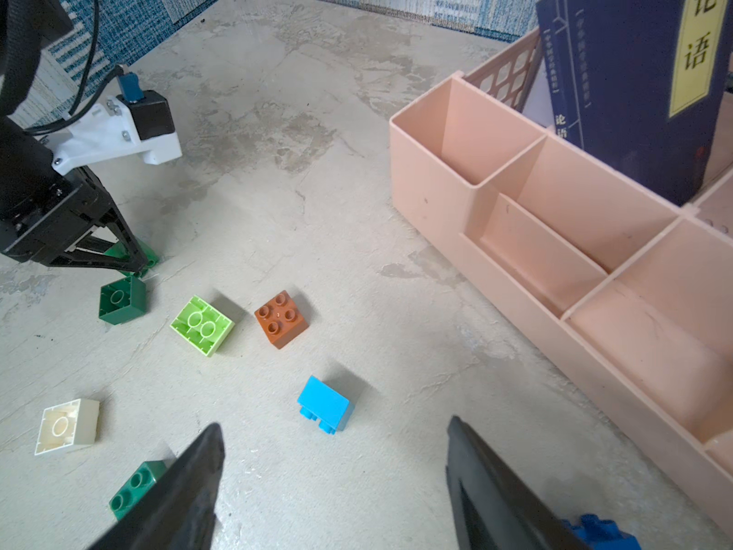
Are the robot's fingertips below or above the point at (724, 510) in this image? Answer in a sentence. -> The robot's fingertips appear above the point at (724, 510) in the image.
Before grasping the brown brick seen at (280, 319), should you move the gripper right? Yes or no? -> No.
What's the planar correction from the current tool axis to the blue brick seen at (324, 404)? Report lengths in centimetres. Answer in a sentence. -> It's 0.9 cm to the left and 7.7 cm down in the gripper's frame.
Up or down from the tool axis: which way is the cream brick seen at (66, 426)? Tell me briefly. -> Move down.
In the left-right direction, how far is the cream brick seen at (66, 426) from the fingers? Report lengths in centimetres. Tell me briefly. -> Roughly 21.7 cm to the left.
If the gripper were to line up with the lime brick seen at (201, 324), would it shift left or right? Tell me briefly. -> Left, I think.
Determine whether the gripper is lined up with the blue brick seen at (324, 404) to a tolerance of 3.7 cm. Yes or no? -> No.
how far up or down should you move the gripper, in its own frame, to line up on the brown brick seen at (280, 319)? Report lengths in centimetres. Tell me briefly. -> The gripper should go 5.6 cm down.
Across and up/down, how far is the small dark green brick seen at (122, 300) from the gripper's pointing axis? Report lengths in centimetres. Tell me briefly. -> Shift 19.8 cm to the left and 6.1 cm down.
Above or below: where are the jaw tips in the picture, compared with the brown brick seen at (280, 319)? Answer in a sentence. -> In the picture, the jaw tips are below the brown brick seen at (280, 319).
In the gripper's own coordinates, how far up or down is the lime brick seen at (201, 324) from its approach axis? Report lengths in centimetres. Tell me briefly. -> Go 6.4 cm down.
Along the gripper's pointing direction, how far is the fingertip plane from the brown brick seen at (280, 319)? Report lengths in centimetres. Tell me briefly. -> 14.6 cm or so.
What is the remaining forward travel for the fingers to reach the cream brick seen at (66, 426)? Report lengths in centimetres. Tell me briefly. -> 10.5 cm in the pointing direction.
